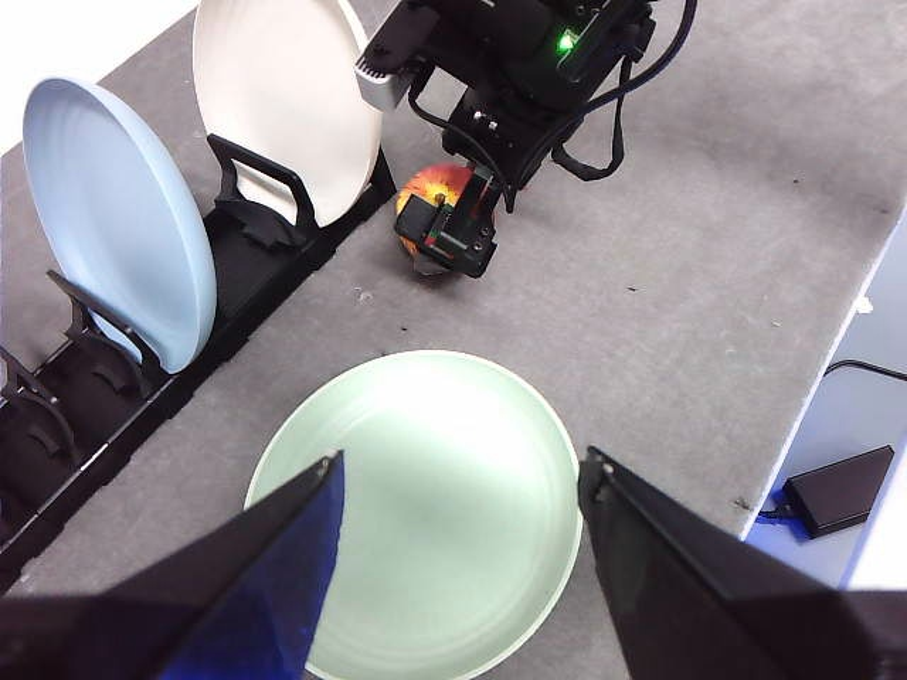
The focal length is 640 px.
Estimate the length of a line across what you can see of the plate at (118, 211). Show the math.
Real size ≈ 18.8 cm
Opposite edges: (54, 78), (188, 362)
Size in the image = sqrt((188 - 54)^2 + (362 - 78)^2) = 314 px
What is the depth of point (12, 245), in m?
0.59
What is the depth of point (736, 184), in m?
0.49
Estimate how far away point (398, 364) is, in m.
0.42
